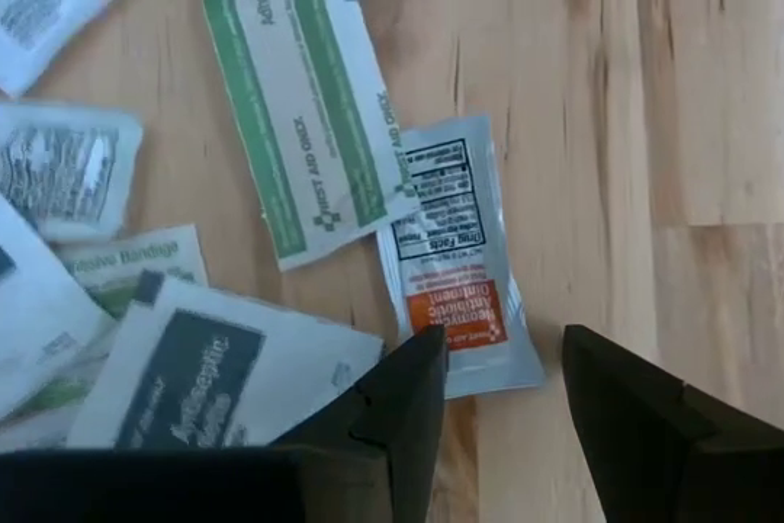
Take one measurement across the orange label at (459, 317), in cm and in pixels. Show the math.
True size ≈ 1.8 cm
Endpoints: (413, 327), (501, 309)
Size in pixels = sqrt((501 - 413)^2 + (327 - 309)^2) = 90 px
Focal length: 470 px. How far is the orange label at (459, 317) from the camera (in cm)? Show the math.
Distance from the camera = focal length * true size / size in pixels = 470 * 1.8 / 90 = 9.4 cm
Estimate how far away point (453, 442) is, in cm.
9.3
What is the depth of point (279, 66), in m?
0.088
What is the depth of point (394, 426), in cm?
6.3
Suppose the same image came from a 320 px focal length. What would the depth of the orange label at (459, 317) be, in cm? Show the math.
Distance from the camera = focal length * true size / size in pixels = 320 * 1.8 / 90 = 6.4 cm
